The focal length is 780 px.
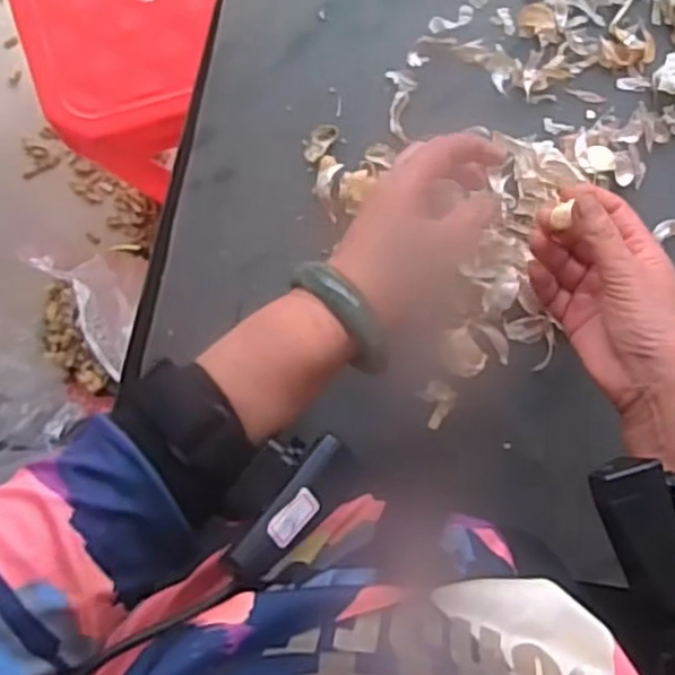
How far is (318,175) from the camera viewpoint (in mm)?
556

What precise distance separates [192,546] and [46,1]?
708 millimetres

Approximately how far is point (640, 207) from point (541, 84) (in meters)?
0.116

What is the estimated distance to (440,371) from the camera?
1.847 ft

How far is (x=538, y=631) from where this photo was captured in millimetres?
342

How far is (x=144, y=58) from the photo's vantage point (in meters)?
0.873

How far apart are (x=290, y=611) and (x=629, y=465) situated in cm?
16.5

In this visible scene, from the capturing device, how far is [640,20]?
20.31 inches

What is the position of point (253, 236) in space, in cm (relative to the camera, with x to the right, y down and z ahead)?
(-5.5, -7.4, 57.1)

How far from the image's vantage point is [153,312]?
59.4 cm

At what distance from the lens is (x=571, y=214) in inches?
16.28

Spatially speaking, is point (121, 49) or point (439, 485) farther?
point (121, 49)

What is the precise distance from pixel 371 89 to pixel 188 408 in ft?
0.944

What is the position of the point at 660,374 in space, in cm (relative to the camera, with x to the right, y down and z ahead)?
(16.8, 2.0, 38.9)

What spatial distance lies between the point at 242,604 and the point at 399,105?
0.344m

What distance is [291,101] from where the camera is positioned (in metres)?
0.560

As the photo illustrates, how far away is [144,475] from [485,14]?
38.0 centimetres

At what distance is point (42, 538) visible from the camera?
1.160 feet

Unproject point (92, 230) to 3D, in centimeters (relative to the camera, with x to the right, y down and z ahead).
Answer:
(-38.9, -18.8, 139.6)

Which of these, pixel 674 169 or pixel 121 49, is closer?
pixel 674 169
